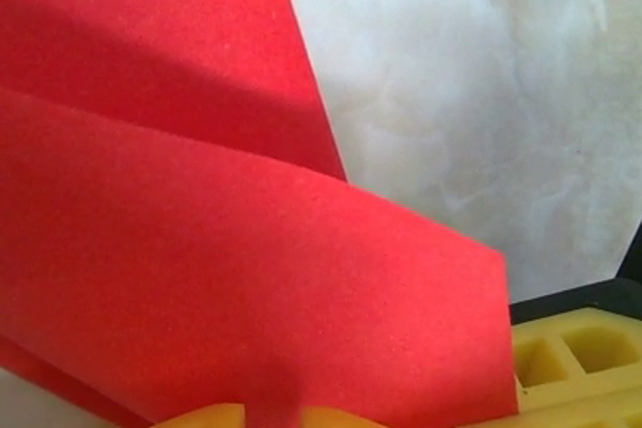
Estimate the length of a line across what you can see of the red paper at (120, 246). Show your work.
True size ≈ 3.2 cm
Edge pixels: (65, 372), (170, 135)
Size in pixels = sqrt((170 - 65)^2 + (372 - 135)^2) = 259 px
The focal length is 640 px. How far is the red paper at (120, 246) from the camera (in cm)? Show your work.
Distance = focal length * true size / size in pixels = 640 * 3.2 / 259 = 7.9 cm
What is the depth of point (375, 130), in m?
0.119
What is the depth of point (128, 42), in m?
0.082
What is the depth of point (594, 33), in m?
0.178
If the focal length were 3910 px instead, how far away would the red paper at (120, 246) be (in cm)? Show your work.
Distance = focal length * true size / size in pixels = 3910 * 3.2 / 259 = 48.3 cm
